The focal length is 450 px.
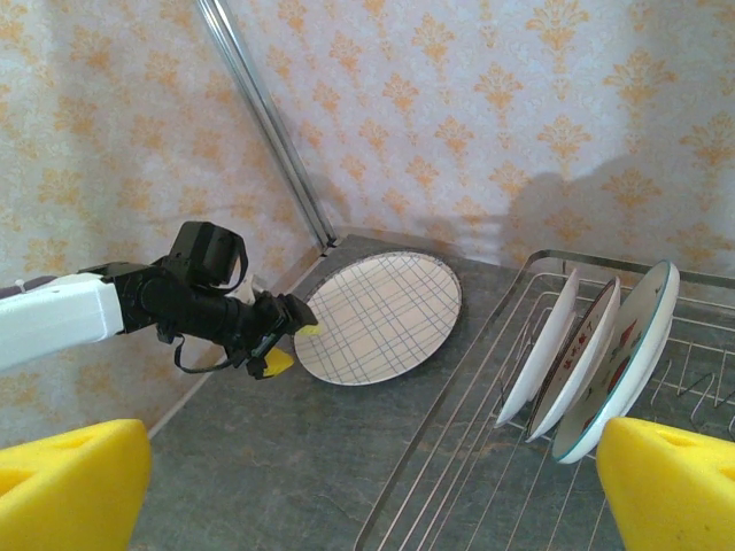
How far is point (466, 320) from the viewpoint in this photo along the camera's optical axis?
644 millimetres

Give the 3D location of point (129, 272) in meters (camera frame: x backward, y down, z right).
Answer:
(-0.403, 0.001, -0.220)

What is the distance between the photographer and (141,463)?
91 millimetres

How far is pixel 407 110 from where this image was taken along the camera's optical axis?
24.17 inches

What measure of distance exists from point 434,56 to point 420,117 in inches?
3.47

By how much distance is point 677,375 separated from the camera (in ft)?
1.597

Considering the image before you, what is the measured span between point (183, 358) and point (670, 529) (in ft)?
2.649

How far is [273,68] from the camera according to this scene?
71.7 centimetres

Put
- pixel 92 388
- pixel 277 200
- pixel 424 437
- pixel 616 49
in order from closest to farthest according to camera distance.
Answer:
1. pixel 616 49
2. pixel 424 437
3. pixel 92 388
4. pixel 277 200

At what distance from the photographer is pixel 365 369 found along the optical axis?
0.605 m

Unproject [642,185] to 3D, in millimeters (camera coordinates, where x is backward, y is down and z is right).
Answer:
(-486, -94, 295)

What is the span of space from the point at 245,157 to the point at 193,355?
36.1 cm

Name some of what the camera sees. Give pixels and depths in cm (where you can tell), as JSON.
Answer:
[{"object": "wire dish rack", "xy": [459, 402]}, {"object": "beige plaid plate", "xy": [379, 316], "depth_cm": 67.2}]

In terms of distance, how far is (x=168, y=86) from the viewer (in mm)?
667

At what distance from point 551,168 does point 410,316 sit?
27.3cm

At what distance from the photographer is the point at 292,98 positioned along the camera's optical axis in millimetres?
740

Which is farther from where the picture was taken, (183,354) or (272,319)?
(183,354)

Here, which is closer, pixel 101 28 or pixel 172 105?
pixel 101 28
